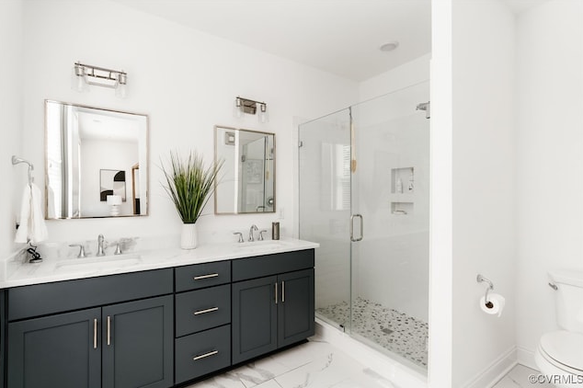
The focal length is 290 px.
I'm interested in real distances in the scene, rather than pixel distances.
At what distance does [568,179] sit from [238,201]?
249 cm

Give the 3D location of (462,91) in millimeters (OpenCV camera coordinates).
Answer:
(1003, -600, 1714)

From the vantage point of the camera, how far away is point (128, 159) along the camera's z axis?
2215mm

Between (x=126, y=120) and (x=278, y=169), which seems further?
(x=278, y=169)

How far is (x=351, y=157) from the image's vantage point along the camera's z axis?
2623 millimetres

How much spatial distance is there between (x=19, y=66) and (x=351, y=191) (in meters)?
2.48

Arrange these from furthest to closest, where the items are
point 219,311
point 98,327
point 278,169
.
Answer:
1. point 278,169
2. point 219,311
3. point 98,327

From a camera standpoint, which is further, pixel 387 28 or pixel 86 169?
pixel 387 28

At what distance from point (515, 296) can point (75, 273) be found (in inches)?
116

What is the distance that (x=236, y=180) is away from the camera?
8.93ft

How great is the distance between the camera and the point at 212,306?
199 centimetres

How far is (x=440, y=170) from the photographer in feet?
5.56

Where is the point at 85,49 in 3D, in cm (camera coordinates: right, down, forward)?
(-146, -102, 207)

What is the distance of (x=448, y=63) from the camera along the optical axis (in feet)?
5.41

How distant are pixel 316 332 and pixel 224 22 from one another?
2813 mm

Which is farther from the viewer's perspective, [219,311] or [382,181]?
[382,181]

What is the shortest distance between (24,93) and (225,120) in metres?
1.37

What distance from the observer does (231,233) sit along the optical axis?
267 centimetres

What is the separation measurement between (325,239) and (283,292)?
0.78 meters

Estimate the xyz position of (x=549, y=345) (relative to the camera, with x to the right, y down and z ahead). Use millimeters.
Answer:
(1426, 836, 1619)

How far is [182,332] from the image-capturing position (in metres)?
1.87

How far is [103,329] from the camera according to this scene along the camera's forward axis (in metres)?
1.63

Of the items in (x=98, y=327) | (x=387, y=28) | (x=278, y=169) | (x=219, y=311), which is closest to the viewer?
(x=98, y=327)
